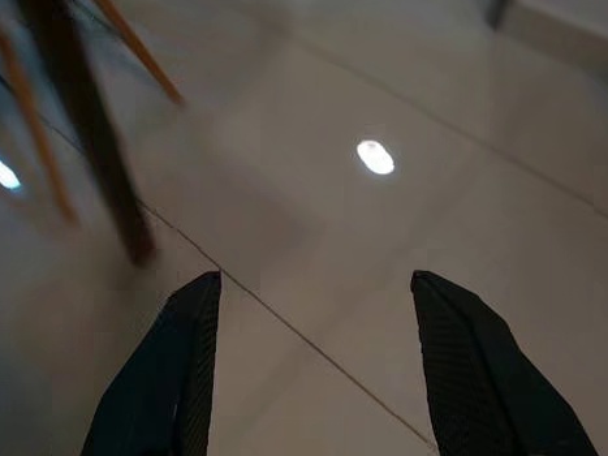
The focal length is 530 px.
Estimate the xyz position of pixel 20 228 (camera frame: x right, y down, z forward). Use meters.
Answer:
(-0.517, 0.001, 0.921)

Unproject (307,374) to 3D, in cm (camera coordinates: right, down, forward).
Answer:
(0.5, 21.8, 79.4)

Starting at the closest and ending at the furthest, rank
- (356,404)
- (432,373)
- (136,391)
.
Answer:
1. (136,391)
2. (432,373)
3. (356,404)

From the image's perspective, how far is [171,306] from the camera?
0.293ft

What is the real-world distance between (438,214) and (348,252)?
0.180 m

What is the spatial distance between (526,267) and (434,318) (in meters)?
0.875

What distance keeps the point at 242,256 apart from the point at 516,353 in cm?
82.7

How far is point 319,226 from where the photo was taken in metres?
0.934

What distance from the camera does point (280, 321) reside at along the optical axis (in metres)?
0.835

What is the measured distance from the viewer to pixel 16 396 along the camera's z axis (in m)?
0.776

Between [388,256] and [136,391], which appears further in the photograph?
[388,256]

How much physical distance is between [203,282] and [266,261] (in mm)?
796

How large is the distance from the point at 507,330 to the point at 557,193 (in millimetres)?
988

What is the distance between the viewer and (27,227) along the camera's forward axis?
36.33 inches

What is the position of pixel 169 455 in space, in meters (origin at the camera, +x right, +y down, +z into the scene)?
(-0.017, 0.029, 0.067)

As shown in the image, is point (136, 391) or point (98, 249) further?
point (98, 249)

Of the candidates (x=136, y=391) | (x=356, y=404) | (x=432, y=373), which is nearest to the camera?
(x=136, y=391)

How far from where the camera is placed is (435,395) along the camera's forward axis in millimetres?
94

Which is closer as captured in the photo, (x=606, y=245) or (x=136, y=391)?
(x=136, y=391)

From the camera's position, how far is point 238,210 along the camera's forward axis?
3.119 ft

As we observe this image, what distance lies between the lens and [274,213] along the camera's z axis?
0.949m

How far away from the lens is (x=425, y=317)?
9.8 cm

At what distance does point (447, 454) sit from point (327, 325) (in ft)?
2.475
